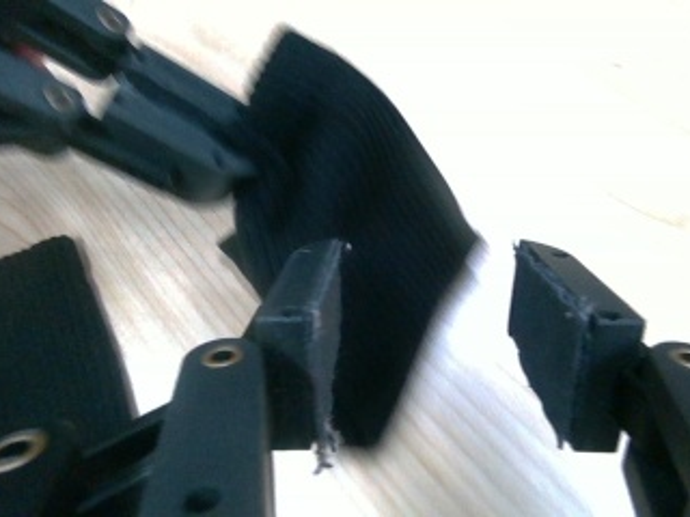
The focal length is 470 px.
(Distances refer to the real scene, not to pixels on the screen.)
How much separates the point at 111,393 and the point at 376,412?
92 millimetres

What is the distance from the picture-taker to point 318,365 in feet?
0.24

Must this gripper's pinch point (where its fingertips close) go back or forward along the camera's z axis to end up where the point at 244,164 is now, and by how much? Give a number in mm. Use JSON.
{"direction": "forward", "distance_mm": 28}

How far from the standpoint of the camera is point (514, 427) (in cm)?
15.6

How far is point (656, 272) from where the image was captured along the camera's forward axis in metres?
0.18

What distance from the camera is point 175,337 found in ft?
0.59

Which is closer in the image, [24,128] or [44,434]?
[44,434]

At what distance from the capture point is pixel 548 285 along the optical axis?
0.08m

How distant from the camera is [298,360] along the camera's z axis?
71mm

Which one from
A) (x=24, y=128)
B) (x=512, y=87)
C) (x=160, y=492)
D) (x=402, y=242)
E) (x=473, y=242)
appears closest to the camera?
(x=160, y=492)

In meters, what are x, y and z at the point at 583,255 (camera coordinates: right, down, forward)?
(0.097, -0.001, 0.183)

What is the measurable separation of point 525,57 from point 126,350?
0.23 metres

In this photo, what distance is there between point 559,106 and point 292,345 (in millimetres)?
205

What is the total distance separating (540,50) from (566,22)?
0.096ft

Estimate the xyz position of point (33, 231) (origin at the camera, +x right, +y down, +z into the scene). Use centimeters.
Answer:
(-12.9, -1.1, 20.4)

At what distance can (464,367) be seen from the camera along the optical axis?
0.17 m

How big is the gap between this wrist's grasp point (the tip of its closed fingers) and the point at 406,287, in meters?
0.05

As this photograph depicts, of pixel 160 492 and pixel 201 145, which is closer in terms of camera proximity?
pixel 160 492

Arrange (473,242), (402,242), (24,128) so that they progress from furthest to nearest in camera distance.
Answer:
(473,242) > (402,242) > (24,128)

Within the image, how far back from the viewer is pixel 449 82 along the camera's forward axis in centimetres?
23.0

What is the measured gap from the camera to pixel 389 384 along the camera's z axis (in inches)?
6.44

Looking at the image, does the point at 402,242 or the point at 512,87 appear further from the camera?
the point at 512,87

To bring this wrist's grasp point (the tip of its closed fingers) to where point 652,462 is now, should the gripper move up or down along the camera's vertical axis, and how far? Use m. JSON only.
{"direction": "down", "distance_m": 0.023}

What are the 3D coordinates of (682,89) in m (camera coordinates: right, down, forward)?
(0.169, -0.085, 0.221)

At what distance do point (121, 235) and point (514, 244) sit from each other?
16.2cm

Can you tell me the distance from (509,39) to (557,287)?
21.0 centimetres

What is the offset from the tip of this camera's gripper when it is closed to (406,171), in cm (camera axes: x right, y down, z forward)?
(0.4, -3.6, 4.8)
